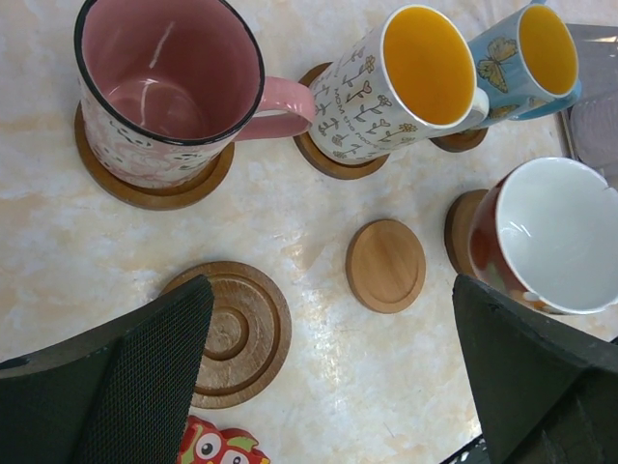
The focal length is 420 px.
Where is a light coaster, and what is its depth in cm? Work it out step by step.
Location: (385, 264)
Endpoints: (385, 219), (385, 313)
Span in the image = 313 - 219 = 94 px
Actual span ≈ 8.9 cm
Distance from the camera = focal length * actual span / span in the image = 420 * 8.9 / 94 = 39.8 cm
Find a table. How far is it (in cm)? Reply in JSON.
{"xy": [12, 251], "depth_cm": 26.3}
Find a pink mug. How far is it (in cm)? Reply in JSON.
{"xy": [167, 88], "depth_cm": 30.2}
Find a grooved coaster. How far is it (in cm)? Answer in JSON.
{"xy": [238, 333], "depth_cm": 32.2}
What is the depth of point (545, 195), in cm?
32.1
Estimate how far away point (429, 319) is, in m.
0.42
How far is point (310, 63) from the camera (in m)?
0.39
